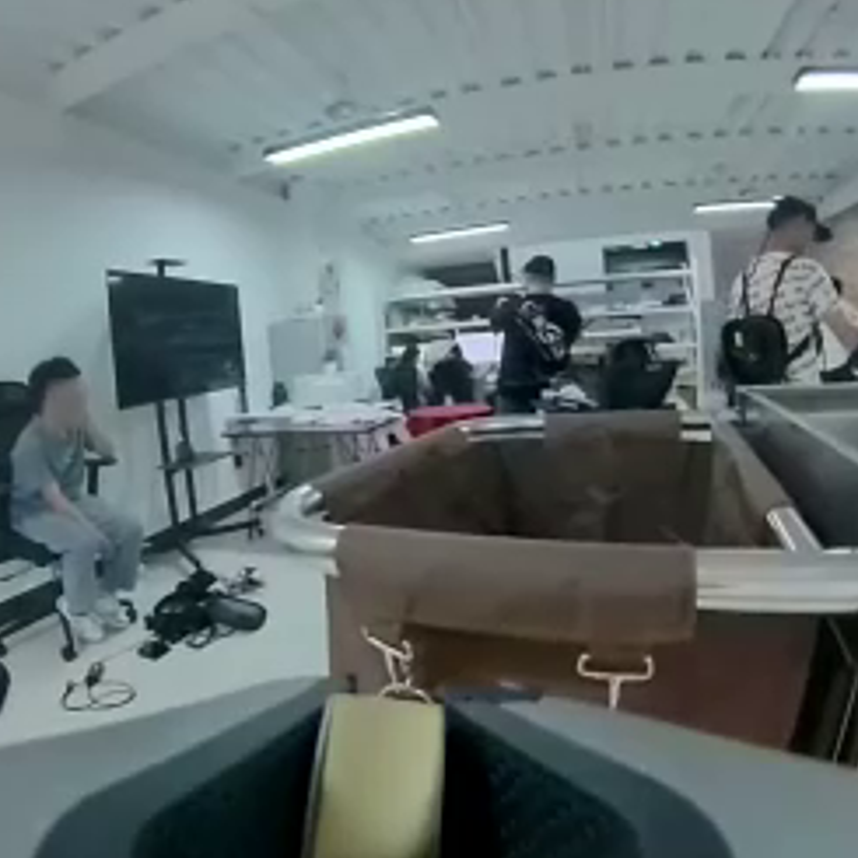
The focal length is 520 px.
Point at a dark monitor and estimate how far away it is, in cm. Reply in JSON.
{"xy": [173, 330], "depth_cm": 326.9}
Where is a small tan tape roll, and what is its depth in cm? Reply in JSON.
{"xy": [376, 779], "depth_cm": 8.0}
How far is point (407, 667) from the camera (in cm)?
26.0
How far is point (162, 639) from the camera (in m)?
2.228
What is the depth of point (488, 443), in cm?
64.9
